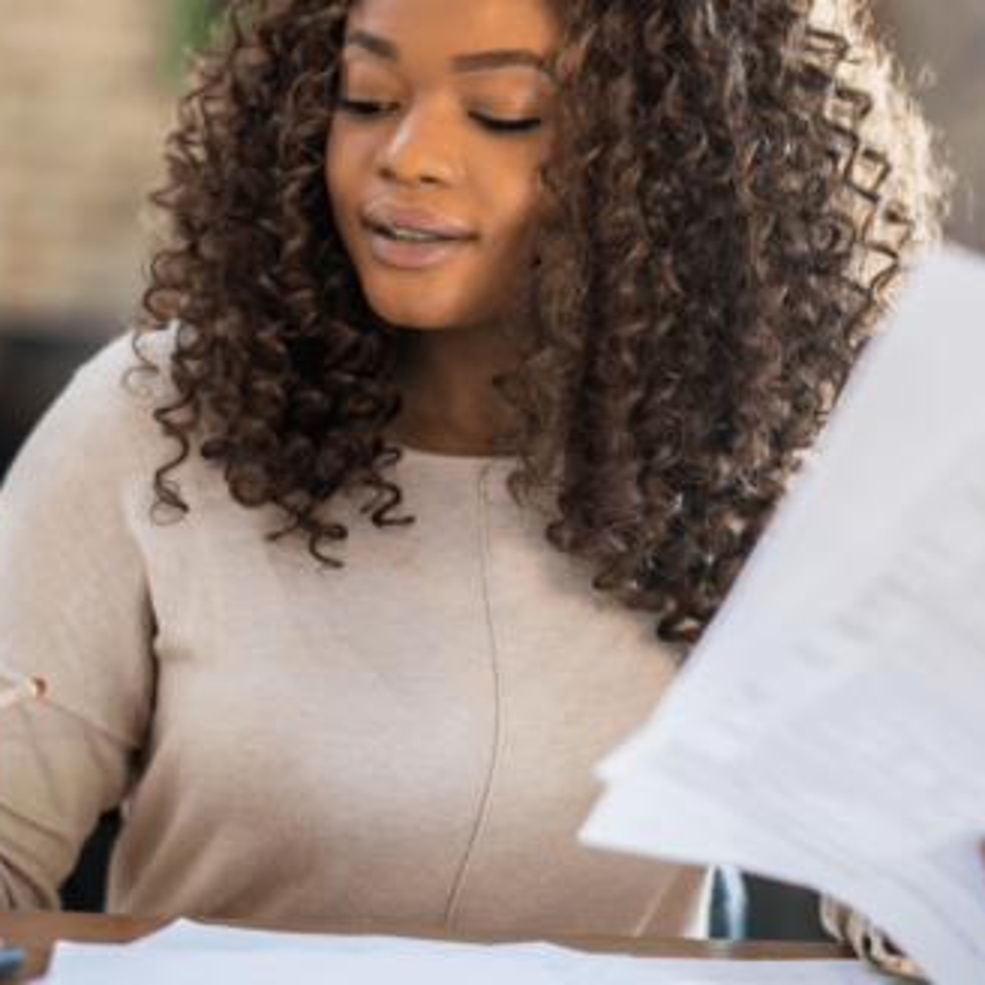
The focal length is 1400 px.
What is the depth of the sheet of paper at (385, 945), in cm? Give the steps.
Endpoints: (160, 931), (579, 957)
Actual size ≈ 21.6 cm
Apparent size = √((579 - 160)² + (957 - 931)²) = 420 px
Depth = focal length × actual size / apparent size = 1400 × 21.6 / 420 = 72.0 cm
